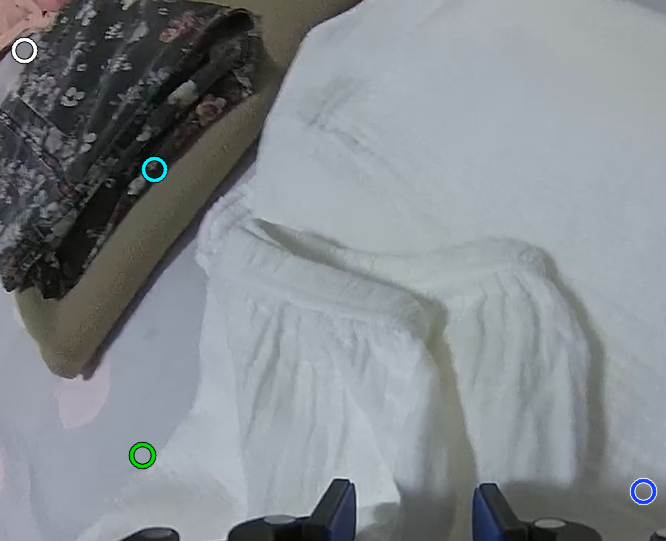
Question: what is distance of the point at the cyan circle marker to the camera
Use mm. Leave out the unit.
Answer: 356

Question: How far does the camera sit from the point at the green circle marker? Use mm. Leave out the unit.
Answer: 327

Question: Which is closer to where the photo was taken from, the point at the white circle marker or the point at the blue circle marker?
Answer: point at the blue circle marker

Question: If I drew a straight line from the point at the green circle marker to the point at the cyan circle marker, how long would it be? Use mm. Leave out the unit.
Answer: 182

